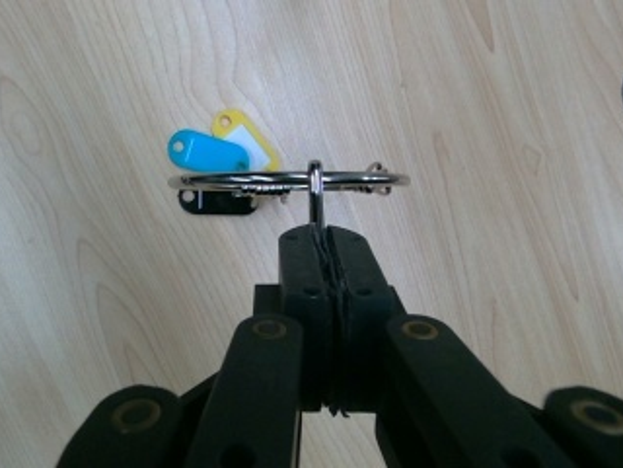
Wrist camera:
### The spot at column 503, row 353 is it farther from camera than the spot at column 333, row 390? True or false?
true

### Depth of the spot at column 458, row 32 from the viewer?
Depth: 0.268 meters.

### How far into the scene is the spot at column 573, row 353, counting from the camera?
That's 0.305 meters.

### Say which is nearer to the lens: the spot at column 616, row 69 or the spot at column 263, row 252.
The spot at column 263, row 252, it seems.

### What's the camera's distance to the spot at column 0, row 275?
0.223 meters or so.

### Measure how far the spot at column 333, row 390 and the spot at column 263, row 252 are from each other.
They're about 0.173 meters apart.

